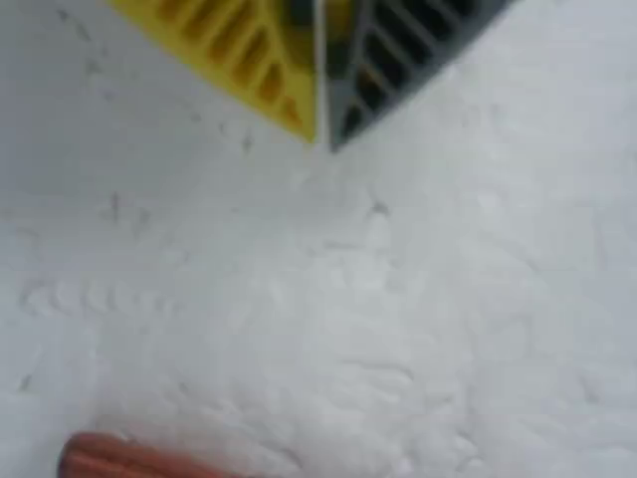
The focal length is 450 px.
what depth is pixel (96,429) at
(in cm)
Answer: 14.5 cm
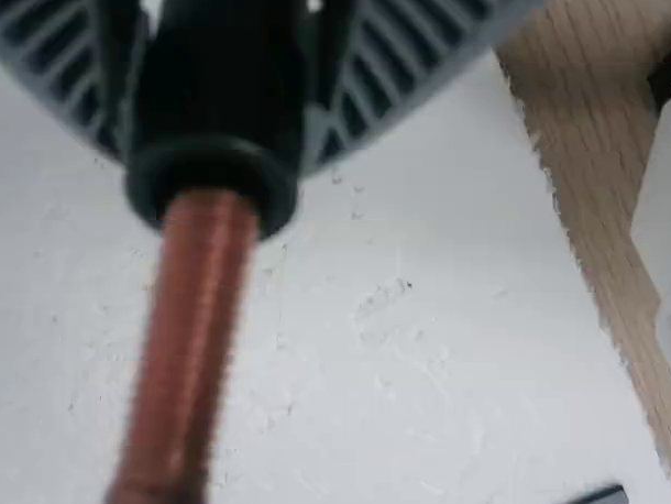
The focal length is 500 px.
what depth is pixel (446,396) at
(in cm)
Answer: 25.4 cm
